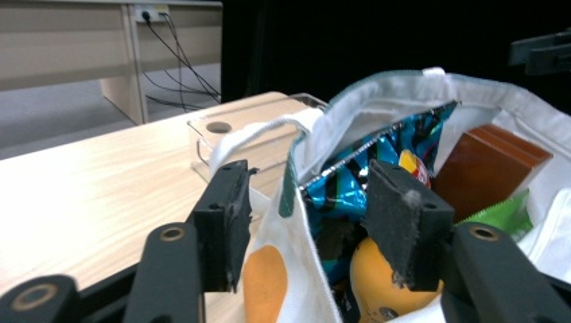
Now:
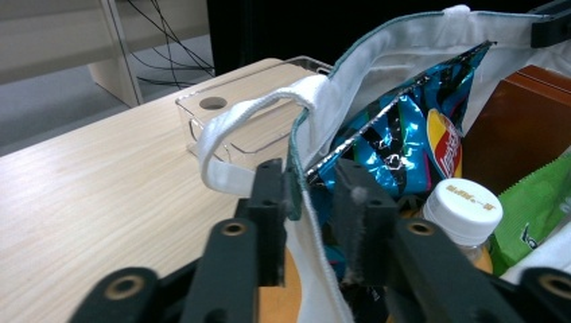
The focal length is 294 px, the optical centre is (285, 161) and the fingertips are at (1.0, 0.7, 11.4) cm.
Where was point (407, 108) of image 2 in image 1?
[384, 147]
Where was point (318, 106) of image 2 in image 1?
[313, 132]
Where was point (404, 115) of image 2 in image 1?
[381, 152]
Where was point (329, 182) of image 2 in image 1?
[315, 199]
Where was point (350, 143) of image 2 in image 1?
[335, 170]
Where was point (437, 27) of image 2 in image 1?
[417, 84]
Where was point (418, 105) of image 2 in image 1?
[393, 146]
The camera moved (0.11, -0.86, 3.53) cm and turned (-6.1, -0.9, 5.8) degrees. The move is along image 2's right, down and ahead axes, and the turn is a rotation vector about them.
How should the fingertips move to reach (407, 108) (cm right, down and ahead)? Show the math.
Match in image 1: (384, 147)
Lens distortion: small
With the camera's turn undone = (384, 147) rotated by (6.1, 0.9, -5.8) degrees = (387, 105)
Disparity in x = 387 - 407 = -20 px
Pixels from centre = 387 - 285 = 102 px
Depth = (focal length * move right - pixels from centre * move ahead) / disparity = (294 * 0.11 - 102 * 3.53) / (-20) = (32.34 - 360.06) / (-20) = -327.72 / (-20) = 16.4 cm
Right of the camera = (x - centre x) * depth / focal length = (407 - 285) * 16.4 / 294 = 6.8 cm
Down from the camera = (y - centre y) * depth / focal length = (108 - 161) * 16.4 / 294 = -3.0 cm
Offset = (right, down, depth) - fingertips = (6.8, -3.0, 16.4) - (1.0, 0.7, 11.4) = (5.8, -3.7, 5.0) cm
Between the fingers? no
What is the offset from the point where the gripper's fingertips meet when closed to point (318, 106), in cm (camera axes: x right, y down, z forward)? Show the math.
Match in image 1: (313, 132)
Lens distortion: small
With the camera's turn undone = (313, 132) rotated by (6.1, 0.9, -5.8) degrees = (313, 97)
Disparity in y = 97 - 106 = -9 px, too small to triangulate
Depth ~ 12.9 cm
Right of the camera = (x - centre x) * depth / focal length = (318 - 285) * 12.9 / 294 = 1.4 cm
Down from the camera = (y - centre y) * depth / focal length = (106 - 161) * 12.9 / 294 = -2.4 cm
Offset = (right, down, depth) - fingertips = (1.4, -2.4, 12.9) - (1.0, 0.7, 11.4) = (0.4, -3.1, 1.5) cm
Between the fingers? no
